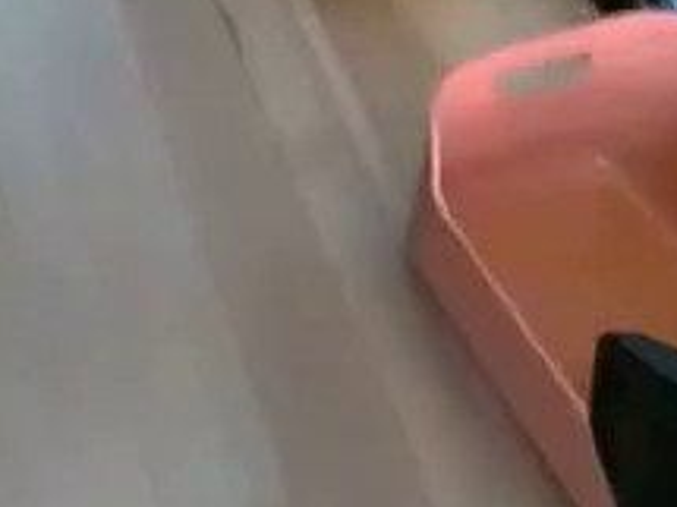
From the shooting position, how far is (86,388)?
14.02 inches

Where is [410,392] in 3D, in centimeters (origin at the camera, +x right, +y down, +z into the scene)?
(2.4, 5.0, 38.9)

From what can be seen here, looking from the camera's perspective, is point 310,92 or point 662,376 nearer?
point 662,376

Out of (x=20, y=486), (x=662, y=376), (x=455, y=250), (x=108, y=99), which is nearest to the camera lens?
(x=662, y=376)

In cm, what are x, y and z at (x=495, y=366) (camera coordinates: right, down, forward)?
(5.3, 4.0, 38.3)

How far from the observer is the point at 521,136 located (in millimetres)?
442

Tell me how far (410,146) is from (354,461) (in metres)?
0.15

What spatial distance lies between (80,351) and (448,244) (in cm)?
13.8

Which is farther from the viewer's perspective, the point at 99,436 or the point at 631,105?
the point at 631,105

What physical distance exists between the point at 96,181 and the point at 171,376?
0.09m

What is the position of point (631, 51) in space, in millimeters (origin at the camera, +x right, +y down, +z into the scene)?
(111, -79, 427)

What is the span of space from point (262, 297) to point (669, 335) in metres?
0.16

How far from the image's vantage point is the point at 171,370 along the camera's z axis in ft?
1.21

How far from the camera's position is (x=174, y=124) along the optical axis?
43.7 cm

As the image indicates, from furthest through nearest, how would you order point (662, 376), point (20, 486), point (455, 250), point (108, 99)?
point (108, 99), point (455, 250), point (20, 486), point (662, 376)

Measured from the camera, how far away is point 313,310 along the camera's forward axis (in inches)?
15.69

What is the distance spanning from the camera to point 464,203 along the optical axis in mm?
440

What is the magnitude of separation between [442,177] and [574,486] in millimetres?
131

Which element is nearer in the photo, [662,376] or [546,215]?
[662,376]

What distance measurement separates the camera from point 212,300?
390 mm

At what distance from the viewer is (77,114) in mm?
428

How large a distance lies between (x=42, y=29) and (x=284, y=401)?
0.686ft

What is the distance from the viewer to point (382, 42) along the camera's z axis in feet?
1.63
